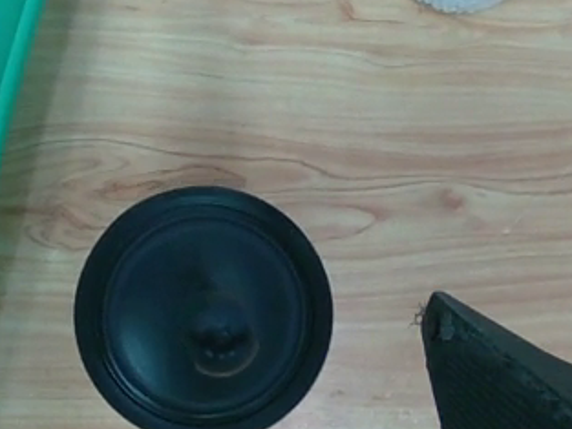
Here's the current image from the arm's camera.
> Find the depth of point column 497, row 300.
312 mm
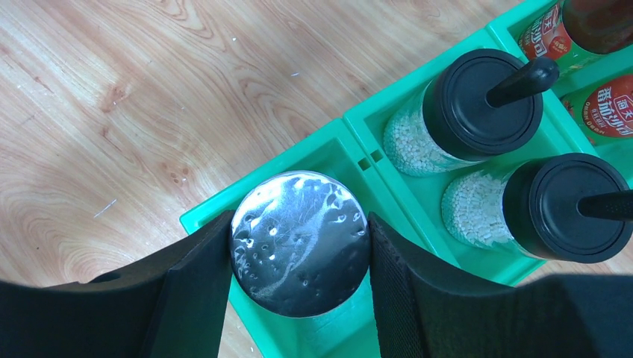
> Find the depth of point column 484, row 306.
44 mm
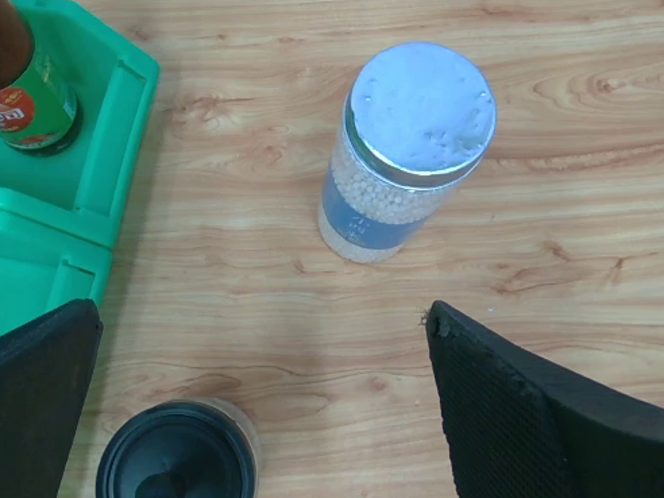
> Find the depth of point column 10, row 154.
354 mm
